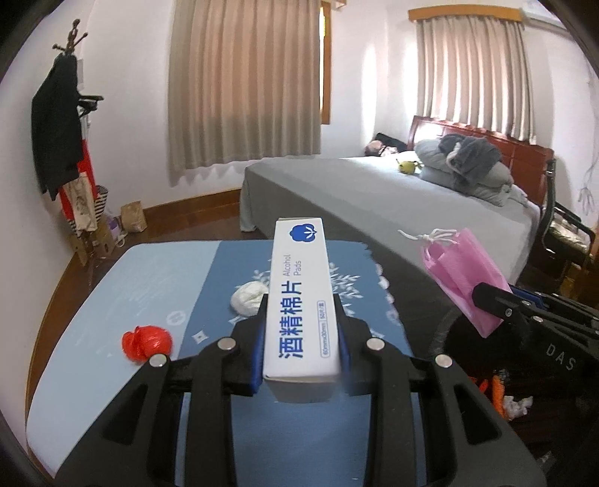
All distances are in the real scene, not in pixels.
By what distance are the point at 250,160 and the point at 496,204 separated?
2.101 meters

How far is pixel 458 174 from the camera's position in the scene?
3.858 ft

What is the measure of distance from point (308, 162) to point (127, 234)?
1736 mm

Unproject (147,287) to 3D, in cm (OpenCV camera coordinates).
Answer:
(-29.3, 7.8, 35.9)

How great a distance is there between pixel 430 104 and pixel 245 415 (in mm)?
3037

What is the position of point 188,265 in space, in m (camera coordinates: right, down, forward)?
(-0.230, 0.038, 0.427)

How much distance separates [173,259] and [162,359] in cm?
44.5

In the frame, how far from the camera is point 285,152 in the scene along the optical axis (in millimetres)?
2170

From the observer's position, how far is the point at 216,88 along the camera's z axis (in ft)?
5.143

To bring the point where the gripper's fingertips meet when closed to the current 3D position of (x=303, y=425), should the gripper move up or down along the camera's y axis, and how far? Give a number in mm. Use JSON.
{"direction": "down", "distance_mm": 148}

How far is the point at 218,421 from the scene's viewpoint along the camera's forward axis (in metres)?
0.043

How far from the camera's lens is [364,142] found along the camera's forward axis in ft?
9.051

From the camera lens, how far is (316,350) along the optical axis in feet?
0.273

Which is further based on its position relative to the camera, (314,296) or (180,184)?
(180,184)

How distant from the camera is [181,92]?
1.413m

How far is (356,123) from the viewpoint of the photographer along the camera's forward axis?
2.566 m

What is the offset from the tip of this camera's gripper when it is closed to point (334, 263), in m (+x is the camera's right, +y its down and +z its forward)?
(0.063, -0.001, 0.313)

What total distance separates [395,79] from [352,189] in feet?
8.511

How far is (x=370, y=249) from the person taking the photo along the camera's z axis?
0.711m

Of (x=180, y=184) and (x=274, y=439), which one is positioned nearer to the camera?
(x=274, y=439)

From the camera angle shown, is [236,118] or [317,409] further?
[236,118]

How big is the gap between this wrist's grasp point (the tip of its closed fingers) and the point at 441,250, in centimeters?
11.3

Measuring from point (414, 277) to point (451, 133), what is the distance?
4.332 ft

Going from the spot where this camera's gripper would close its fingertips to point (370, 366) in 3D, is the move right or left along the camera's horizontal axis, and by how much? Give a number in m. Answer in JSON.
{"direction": "right", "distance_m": 0.024}

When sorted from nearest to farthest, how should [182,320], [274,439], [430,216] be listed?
[274,439] < [182,320] < [430,216]

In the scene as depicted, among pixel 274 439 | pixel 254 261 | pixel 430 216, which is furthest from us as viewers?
pixel 430 216

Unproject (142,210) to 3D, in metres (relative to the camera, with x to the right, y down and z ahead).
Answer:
(-1.447, -0.325, 1.697)
